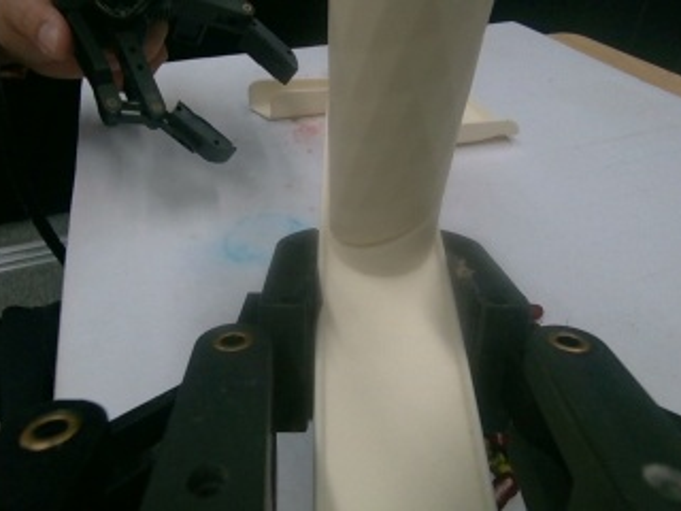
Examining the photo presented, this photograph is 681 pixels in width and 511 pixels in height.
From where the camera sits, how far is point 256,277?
0.767 ft

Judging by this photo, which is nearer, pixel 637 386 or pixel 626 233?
pixel 637 386

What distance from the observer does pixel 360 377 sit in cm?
7.8

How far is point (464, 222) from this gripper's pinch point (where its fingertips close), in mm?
172

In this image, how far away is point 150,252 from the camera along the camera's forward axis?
24.8 cm

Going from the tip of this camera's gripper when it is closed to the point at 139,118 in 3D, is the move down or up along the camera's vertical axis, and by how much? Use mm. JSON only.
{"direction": "up", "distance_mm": 82}

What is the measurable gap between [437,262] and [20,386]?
244 mm

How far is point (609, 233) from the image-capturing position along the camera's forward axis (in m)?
0.264

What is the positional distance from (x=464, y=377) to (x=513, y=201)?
23.3cm

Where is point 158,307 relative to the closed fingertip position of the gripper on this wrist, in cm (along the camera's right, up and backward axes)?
(-9.5, -1.8, -10.7)

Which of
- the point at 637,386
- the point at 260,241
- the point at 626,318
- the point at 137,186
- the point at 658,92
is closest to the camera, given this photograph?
the point at 637,386

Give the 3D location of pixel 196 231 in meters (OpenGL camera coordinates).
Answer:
(-0.081, 0.014, -0.261)

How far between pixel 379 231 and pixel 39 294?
122.9 cm

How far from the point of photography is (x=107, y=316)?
21.5 centimetres

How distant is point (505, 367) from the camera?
80 mm

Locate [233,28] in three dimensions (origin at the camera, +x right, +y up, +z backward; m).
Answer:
(-0.066, 0.139, -0.282)

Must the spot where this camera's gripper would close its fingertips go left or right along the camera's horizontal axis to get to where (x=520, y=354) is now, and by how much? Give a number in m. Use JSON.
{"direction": "right", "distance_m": 0.022}

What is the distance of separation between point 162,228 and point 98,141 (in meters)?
0.128

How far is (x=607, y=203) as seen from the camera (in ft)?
0.942

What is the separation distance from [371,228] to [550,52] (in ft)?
1.640

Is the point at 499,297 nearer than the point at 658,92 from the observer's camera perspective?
Yes

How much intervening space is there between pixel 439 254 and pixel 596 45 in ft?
1.957

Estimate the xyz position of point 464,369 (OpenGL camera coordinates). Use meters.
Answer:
(0.021, -0.019, -0.079)

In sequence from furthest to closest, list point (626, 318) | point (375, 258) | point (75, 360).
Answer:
point (626, 318), point (75, 360), point (375, 258)

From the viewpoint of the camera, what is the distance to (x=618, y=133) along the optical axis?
356mm

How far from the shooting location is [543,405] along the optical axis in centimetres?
6.4

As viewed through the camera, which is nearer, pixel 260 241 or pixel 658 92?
pixel 260 241
